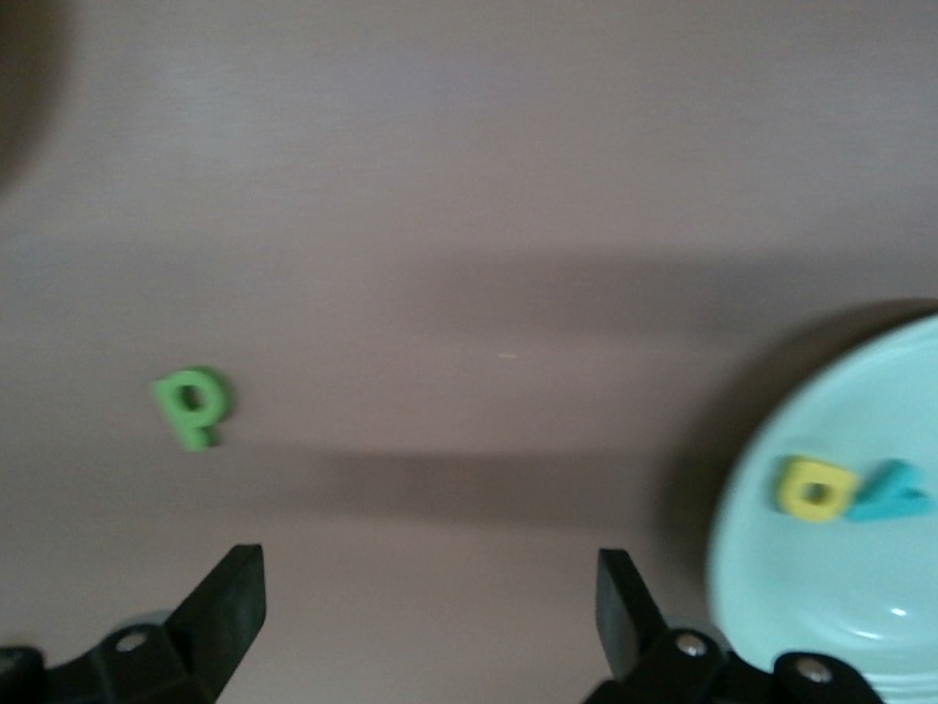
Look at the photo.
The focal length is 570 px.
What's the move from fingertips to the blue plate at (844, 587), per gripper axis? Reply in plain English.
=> For the jaws to reach the blue plate at (844, 587), they need to travel 6.8 in right, 1.9 in down and 2.8 in forward.
